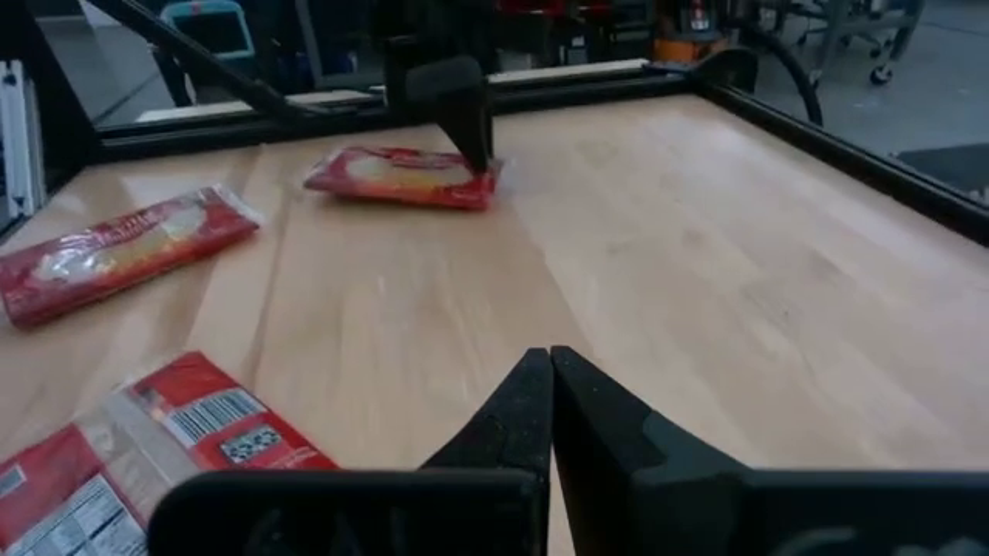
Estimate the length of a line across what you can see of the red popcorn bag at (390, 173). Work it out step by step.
True size: about 17.1 cm
Edges: (315, 166), (495, 185)
Size in the image = sqrt((495 - 315)^2 + (185 - 166)^2) = 181 px
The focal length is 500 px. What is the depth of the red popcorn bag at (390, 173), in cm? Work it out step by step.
Distance = focal length * true size / size in the image = 500 * 17.1 / 181 = 47.2 cm
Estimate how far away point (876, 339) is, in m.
0.281
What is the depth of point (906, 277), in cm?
32.5
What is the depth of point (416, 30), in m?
0.408
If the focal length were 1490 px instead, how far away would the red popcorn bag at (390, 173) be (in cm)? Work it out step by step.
Distance = focal length * true size / size in the image = 1490 * 17.1 / 181 = 140.8 cm
